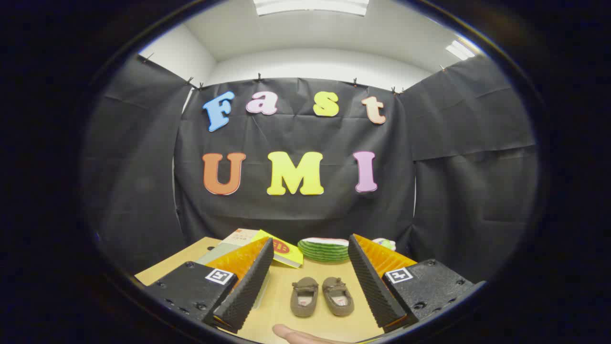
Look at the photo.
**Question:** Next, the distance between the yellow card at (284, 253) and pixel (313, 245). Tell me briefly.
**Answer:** The straight-line distance between the yellow card at (284, 253) and pixel (313, 245) is 148 mm.

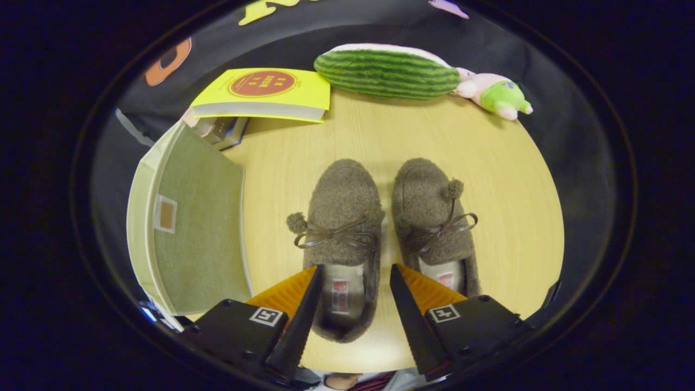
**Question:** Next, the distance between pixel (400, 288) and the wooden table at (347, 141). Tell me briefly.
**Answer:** The straight-line distance between pixel (400, 288) and the wooden table at (347, 141) is 257 mm.

